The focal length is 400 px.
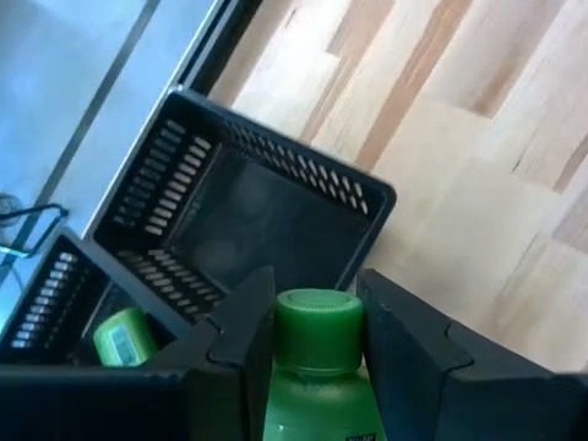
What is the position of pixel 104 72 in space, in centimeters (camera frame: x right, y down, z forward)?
(-79.4, -61.9, 162.6)

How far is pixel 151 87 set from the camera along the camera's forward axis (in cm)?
149.8

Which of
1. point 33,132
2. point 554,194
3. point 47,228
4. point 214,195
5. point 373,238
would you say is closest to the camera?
point 373,238

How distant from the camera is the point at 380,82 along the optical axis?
0.246 metres

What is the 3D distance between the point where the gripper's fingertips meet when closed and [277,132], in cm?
11.6

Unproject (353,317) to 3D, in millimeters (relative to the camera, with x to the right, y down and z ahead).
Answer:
(13, 22, 90)

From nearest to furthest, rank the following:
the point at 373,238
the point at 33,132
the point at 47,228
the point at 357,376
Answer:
the point at 357,376
the point at 373,238
the point at 47,228
the point at 33,132

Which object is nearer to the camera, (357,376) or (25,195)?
(357,376)

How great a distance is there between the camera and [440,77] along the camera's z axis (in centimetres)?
23.2

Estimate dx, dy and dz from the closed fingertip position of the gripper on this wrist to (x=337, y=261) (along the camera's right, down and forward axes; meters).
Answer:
(0.019, 0.004, 0.121)

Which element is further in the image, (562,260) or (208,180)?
(208,180)

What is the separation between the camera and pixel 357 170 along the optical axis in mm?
183

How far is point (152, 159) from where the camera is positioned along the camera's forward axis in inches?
9.67

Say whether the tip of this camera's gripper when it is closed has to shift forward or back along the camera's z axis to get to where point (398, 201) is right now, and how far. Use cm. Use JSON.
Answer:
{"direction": "forward", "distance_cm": 11.8}

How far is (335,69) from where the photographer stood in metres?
0.259

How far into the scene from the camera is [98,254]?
0.231m

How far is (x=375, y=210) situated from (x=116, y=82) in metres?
1.672

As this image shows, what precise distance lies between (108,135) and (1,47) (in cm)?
106.9

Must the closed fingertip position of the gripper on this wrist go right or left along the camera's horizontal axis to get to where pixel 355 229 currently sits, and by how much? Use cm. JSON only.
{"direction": "right", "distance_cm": 3.0}

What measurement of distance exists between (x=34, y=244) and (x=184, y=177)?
1.642 meters

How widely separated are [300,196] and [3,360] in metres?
0.226

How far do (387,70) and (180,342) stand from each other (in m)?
0.225

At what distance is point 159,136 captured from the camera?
0.797 ft

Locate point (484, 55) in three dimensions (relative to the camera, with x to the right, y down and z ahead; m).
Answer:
(0.106, -0.092, 0.225)

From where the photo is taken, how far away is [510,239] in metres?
0.203

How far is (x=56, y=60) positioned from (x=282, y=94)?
1.968 m
